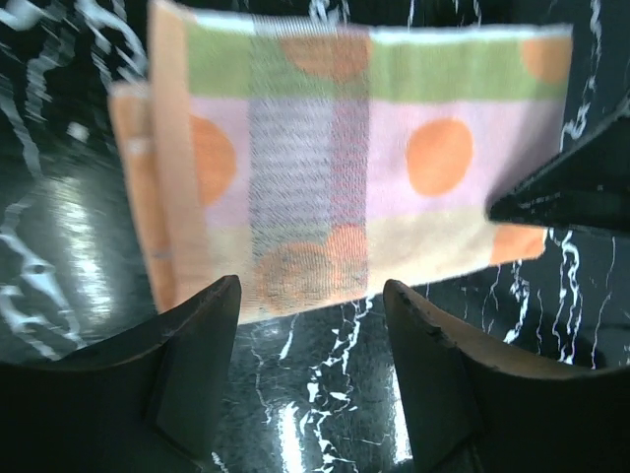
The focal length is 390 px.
How far from the camera would you say point 177,65 is? [metres] A rough figure will do.
0.17 metres.

Say how far point 177,65 is from point 463,294. [metres] A rough figure will do.
0.22 metres.

Given point 521,285 and point 398,152, return the one farther from the camera.
Point 521,285.

What's the camera-distance offset of point 463,294 beyond point 445,429? [metres] A rough figure will do.
0.18 metres.

camera-to-point 30,236 minus camera-to-point 483,436? [metres] A rough figure will do.
0.11 metres.

How distant is point 398,152 from point 483,436? [metres] A rough figure will do.
0.17 metres.

